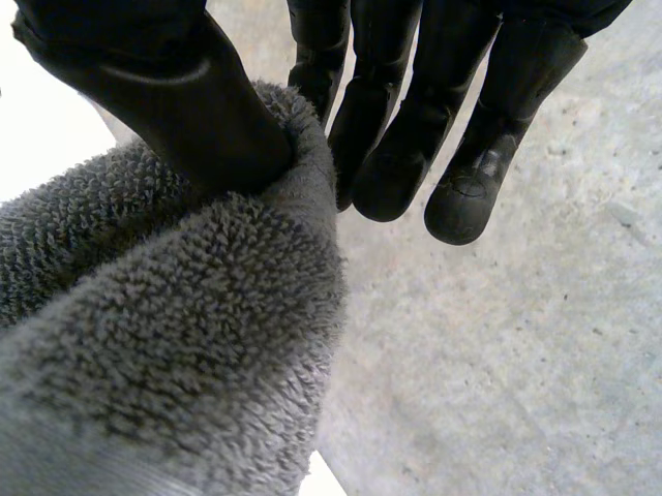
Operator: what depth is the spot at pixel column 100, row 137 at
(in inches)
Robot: 31.9
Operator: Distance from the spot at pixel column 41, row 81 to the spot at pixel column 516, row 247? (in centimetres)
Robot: 90.5
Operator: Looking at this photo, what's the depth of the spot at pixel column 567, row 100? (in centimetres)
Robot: 55.7
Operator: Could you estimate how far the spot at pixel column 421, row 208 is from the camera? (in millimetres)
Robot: 629
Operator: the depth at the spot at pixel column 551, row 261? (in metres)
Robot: 0.560
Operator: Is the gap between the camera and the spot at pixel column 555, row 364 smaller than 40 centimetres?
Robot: no
